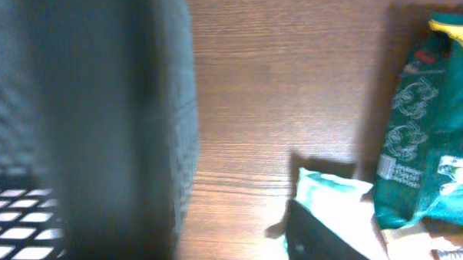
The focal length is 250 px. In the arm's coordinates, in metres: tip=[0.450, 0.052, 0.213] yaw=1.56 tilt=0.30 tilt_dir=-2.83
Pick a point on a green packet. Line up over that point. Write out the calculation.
Green packet: pixel (419, 180)
Going straight down, the gripper lands at: (233, 123)
Error right in the image ≈ 0.184 m
Error up in the image ≈ -0.043 m
Image right, in the arm's axes = (cos(yaw), sin(yaw)) = (cos(1.56), sin(1.56)) = (0.011, 1.000)
Image up, in the arm's axes = (-sin(yaw), cos(yaw)) = (-1.000, 0.011)
Move = error right · image right + error up · image up = 0.184 · (0.011, 1.000) + (-0.043) · (-1.000, 0.011) = (0.045, 0.184) m
New position = tip + move = (0.450, 0.052) + (0.045, 0.184) = (0.495, 0.236) m
Distance to move = √(0.045² + 0.184²) = 0.189 m
Lined up before moving (within 0.02 m)? 0.189 ≥ 0.02, so no
